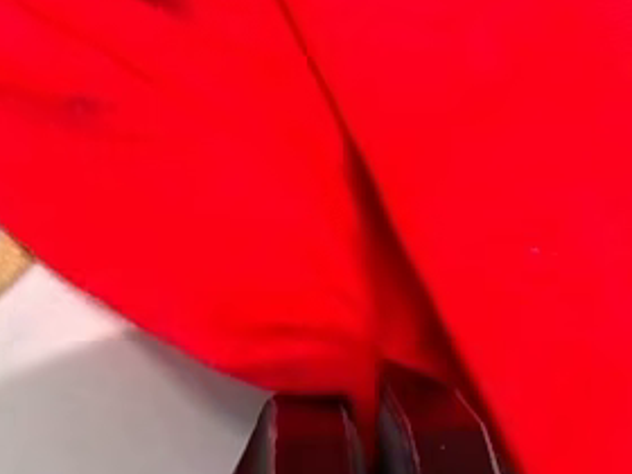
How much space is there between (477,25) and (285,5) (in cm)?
2.0

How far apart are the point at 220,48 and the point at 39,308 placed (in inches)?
1.20

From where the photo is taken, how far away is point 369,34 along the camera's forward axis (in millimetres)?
88

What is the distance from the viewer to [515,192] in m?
0.092

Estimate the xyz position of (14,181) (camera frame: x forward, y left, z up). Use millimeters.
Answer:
(80, 28, 5)

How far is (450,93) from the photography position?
0.297 ft

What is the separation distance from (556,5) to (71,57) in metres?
0.050

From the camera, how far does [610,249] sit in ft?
0.314

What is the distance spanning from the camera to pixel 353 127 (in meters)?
0.089

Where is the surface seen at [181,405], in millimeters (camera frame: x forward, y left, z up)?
(92, 14, -18)

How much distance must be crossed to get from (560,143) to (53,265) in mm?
53

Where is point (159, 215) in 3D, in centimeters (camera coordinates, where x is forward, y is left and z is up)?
(8.3, 1.5, 0.2)

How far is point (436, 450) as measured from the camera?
0.075m

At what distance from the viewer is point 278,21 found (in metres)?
0.087

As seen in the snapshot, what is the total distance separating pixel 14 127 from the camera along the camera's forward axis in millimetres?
80

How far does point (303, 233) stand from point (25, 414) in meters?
0.033

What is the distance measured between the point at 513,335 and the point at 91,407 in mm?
44

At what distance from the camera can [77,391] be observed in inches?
3.48
